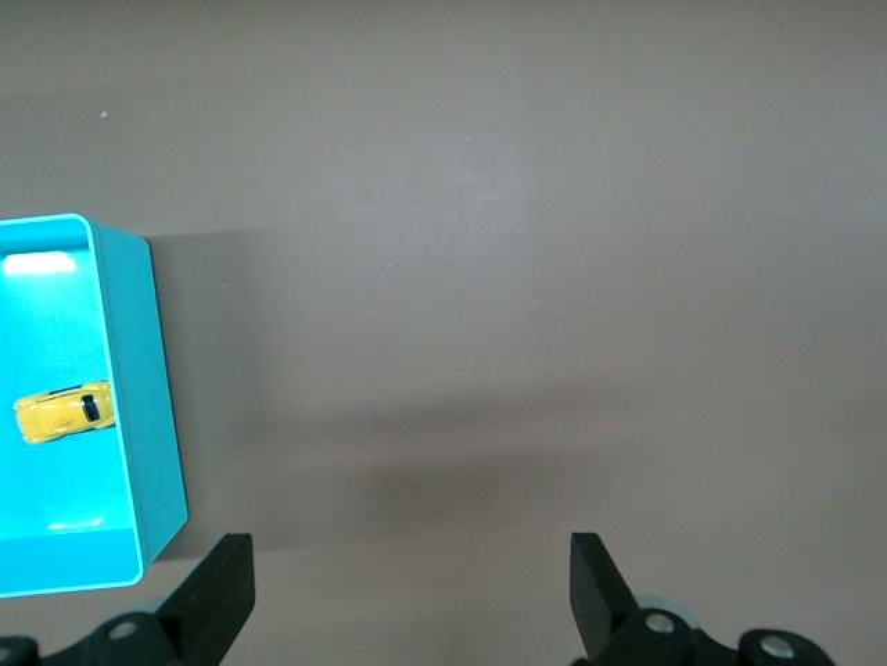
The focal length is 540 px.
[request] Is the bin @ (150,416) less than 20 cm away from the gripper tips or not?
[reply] no
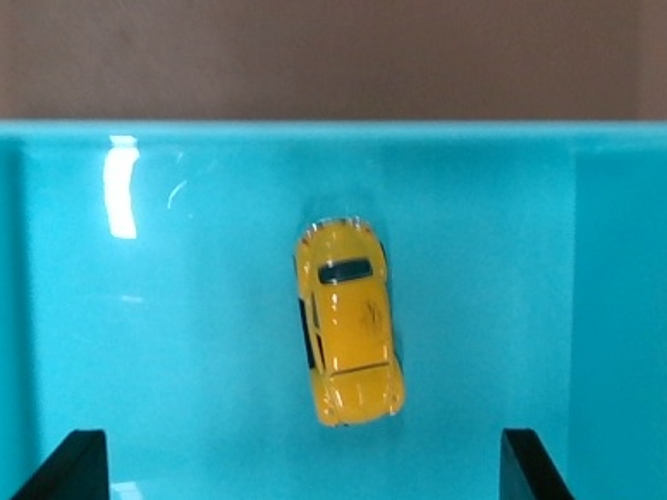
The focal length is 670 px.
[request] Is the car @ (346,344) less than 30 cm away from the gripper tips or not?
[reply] yes
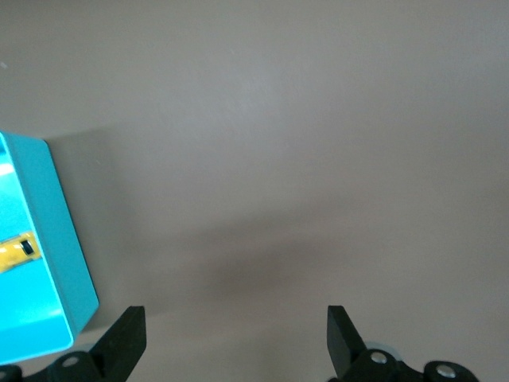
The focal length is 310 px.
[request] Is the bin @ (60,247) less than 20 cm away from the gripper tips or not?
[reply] no
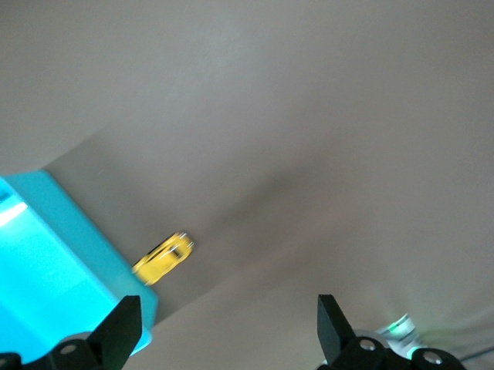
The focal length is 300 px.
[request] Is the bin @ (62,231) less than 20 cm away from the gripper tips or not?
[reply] no
